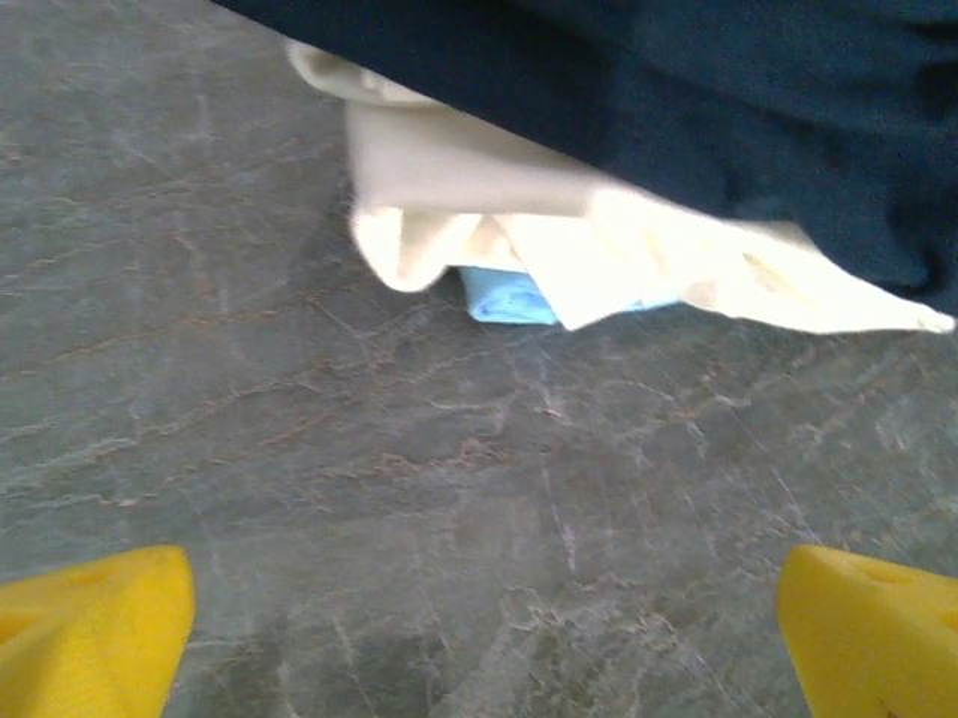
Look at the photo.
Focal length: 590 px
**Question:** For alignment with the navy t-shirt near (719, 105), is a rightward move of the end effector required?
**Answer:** Yes.

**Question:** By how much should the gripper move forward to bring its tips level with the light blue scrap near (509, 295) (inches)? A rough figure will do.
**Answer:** 4

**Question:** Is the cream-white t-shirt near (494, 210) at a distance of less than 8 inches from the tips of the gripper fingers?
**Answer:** Yes.

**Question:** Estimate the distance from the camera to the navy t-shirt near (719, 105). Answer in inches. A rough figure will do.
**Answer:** 5

